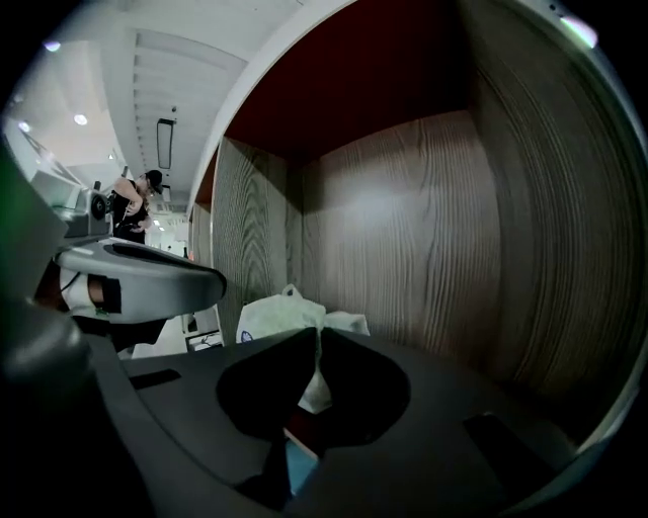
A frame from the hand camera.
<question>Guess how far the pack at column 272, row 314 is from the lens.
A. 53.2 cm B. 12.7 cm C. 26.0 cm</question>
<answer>B.</answer>
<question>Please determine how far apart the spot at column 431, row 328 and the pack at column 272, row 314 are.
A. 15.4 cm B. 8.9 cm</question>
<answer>A.</answer>
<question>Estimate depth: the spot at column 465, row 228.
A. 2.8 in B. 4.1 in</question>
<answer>B.</answer>
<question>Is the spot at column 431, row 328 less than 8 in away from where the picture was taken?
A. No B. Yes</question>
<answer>B.</answer>
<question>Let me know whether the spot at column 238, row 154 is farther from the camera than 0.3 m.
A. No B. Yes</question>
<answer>A.</answer>
